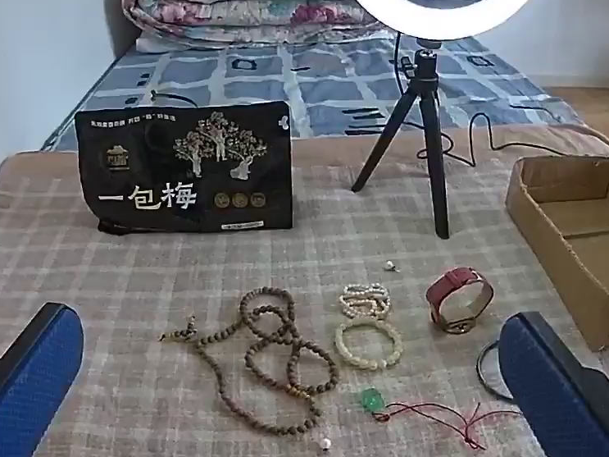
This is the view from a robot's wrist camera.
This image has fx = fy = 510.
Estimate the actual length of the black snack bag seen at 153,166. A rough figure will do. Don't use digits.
twenty-three centimetres
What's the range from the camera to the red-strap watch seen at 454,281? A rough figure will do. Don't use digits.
forty centimetres
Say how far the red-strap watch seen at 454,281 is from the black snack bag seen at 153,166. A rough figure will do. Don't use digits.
thirty-three centimetres
